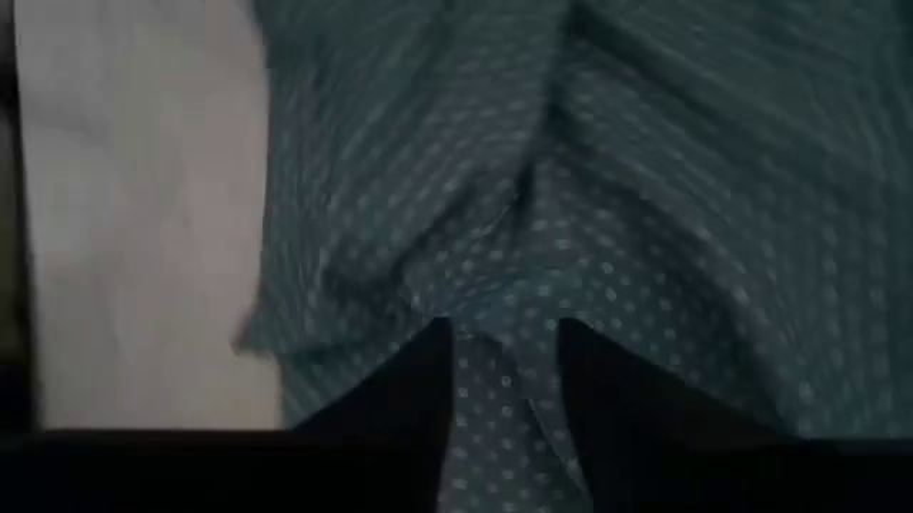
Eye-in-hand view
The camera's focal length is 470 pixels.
Counting only the direction the gripper points, the dotted shirt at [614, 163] is ahead of the jaw tips by 2.8 in.
Relative to the jaws, the side-to-side position of the dotted shirt is 1.8 in right.
Aiming the end effector at the dotted shirt requires, in the camera image, a move up.
